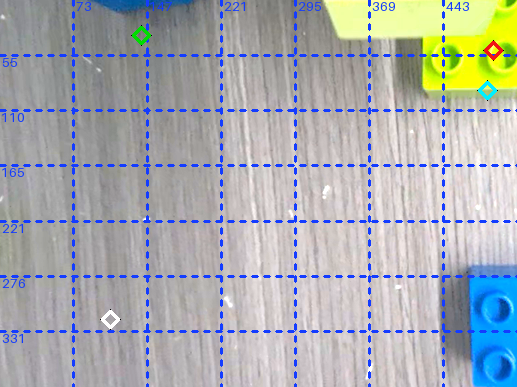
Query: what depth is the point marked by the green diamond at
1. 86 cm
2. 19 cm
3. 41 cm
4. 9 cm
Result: 2. 19 cm
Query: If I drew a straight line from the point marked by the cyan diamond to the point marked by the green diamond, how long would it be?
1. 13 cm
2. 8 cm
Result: 1. 13 cm
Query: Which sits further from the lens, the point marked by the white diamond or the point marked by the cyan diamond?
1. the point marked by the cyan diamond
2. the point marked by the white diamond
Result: 2. the point marked by the white diamond
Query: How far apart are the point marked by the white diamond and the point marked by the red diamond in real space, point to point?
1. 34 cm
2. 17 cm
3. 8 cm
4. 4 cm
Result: 2. 17 cm
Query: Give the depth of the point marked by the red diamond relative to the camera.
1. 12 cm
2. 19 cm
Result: 1. 12 cm
